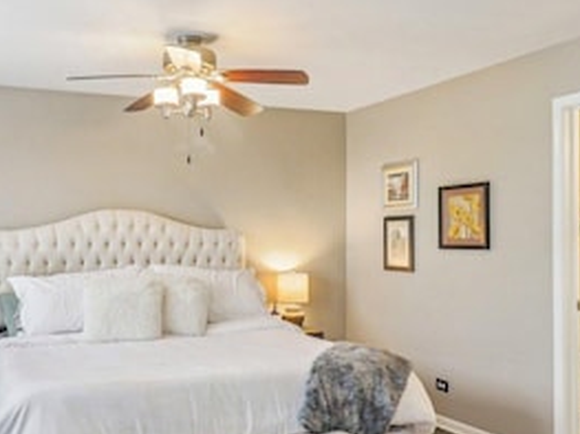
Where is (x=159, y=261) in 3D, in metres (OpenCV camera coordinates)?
(-1.05, 0.36, 5.12)

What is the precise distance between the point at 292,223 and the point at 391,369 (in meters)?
2.66

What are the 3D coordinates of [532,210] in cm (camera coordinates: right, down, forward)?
(151, -3, 431)

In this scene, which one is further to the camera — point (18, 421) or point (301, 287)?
point (301, 287)

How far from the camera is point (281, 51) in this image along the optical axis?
4184mm

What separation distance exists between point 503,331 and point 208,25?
2753mm

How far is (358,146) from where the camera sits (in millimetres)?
5995

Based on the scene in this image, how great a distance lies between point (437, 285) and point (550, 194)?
1.19 metres

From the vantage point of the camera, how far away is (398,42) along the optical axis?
4085 millimetres

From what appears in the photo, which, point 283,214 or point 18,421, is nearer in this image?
point 18,421

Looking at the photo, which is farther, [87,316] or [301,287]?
[301,287]

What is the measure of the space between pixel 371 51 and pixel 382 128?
1.50 m

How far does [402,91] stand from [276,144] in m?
1.17

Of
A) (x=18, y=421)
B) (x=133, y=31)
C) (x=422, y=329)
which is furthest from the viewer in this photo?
(x=422, y=329)

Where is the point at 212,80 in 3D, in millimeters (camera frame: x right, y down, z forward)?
(-457, -776, 3762)

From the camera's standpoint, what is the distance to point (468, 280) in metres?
4.80

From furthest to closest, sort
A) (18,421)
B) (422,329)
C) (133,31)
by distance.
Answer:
(422,329) > (133,31) > (18,421)

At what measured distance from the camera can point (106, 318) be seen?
4.00m

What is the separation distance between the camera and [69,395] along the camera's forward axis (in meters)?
2.71

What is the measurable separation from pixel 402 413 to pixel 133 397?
1.39 meters

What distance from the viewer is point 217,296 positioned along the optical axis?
4727mm

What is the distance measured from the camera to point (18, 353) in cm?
359

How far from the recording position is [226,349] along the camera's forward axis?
3.72 metres
